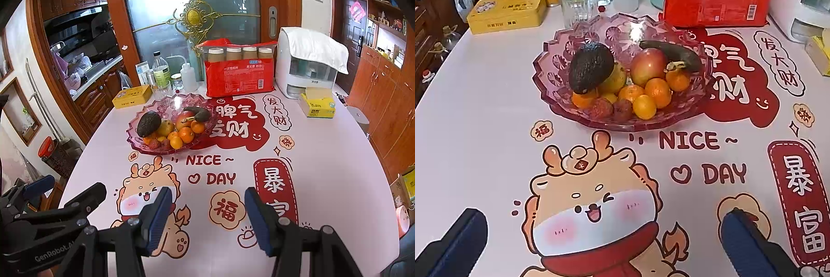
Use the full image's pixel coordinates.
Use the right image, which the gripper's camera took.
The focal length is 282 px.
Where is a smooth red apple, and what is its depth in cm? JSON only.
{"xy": [648, 66], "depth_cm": 41.8}
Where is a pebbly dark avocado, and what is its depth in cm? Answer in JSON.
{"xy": [590, 66], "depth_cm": 35.1}
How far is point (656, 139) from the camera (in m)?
0.408
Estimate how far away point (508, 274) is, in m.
0.297
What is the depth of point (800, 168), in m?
0.363
